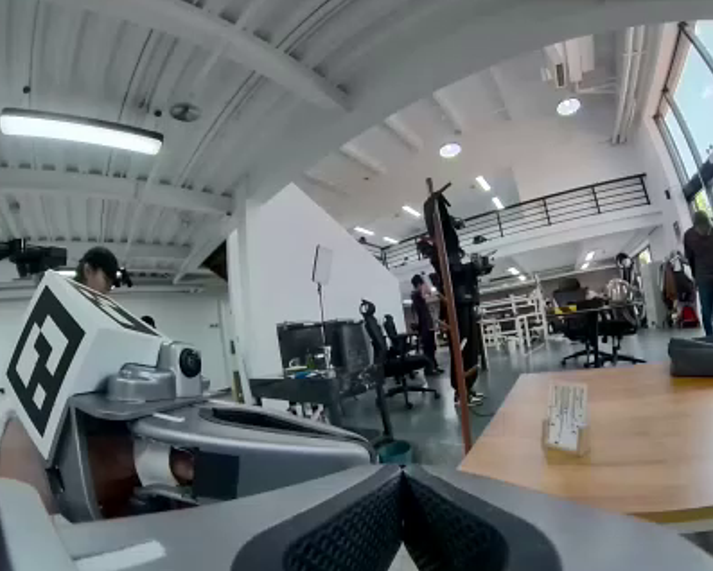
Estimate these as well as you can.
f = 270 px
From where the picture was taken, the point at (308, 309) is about three hundred fifty-four centimetres away.
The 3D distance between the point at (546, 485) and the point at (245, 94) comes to two hundred sixty-five centimetres.
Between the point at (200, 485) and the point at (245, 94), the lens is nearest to the point at (200, 485).
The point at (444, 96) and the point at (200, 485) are six hundred seven centimetres apart.
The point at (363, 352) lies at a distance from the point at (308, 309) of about one hundred one centimetres.
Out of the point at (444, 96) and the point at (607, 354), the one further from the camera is the point at (444, 96).
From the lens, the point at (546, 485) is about thirty centimetres away.
